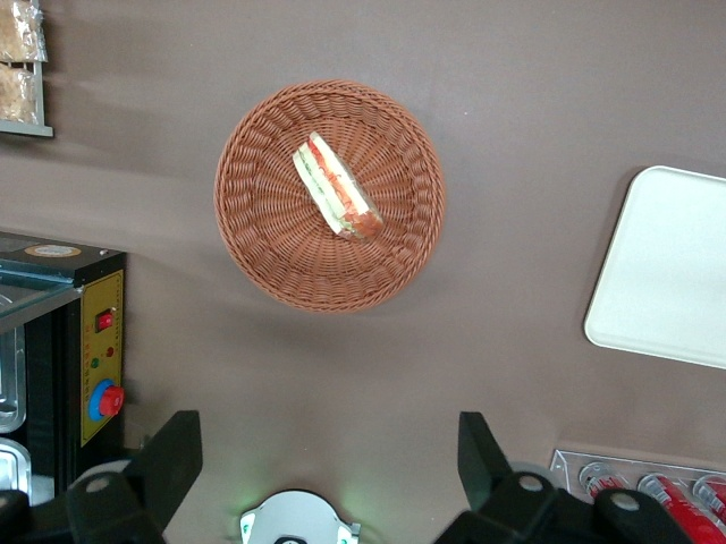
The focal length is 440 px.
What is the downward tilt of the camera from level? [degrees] 76
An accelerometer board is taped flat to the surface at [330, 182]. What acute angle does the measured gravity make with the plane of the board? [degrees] 48
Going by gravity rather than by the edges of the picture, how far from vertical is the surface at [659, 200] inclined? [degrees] 89
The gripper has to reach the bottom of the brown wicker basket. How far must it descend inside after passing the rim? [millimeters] 45
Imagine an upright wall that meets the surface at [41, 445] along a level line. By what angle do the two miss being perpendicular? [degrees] 6
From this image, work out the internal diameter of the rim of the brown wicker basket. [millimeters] 272
